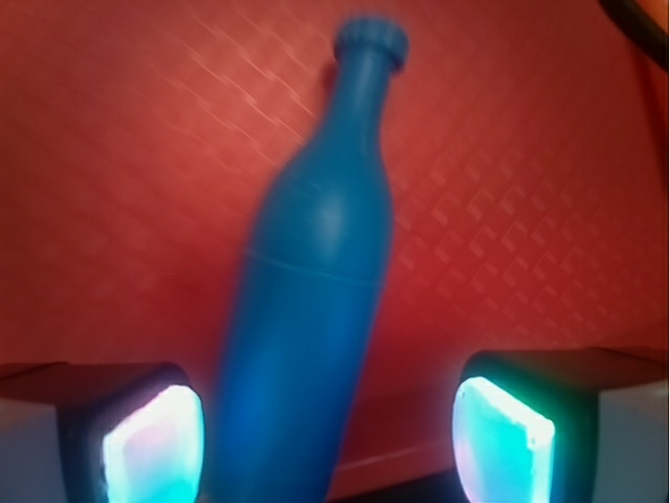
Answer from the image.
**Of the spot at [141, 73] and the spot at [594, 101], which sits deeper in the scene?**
the spot at [594, 101]

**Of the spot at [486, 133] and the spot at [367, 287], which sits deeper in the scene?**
the spot at [486, 133]

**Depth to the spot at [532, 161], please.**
105 millimeters

